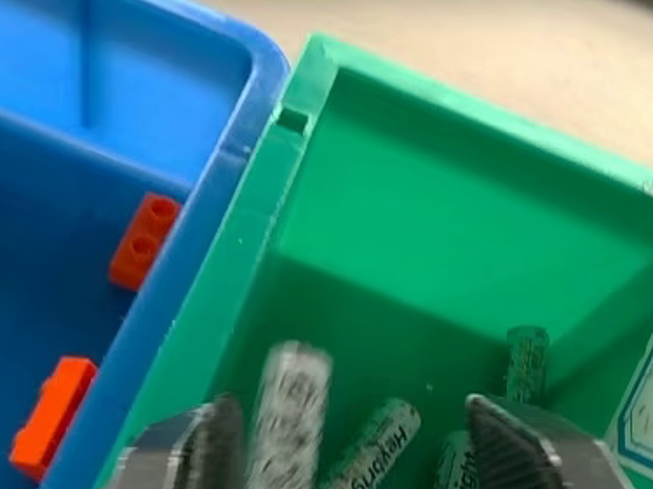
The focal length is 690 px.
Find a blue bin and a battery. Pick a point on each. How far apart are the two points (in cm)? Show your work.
Blue bin: at (46, 87), depth ≈ 22.1 cm
Battery: at (356, 477), depth ≈ 19.3 cm
Gap across the image ≈ 15.5 cm
Depth gap = 22.1 - 19.3 = 2.8 cm
Total distance = √(gap across the image² + depth gap²) = √(15.5² + 2.8²) = 15.8 cm
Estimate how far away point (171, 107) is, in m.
0.213
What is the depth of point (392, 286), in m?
0.229
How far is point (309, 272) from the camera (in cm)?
22.8
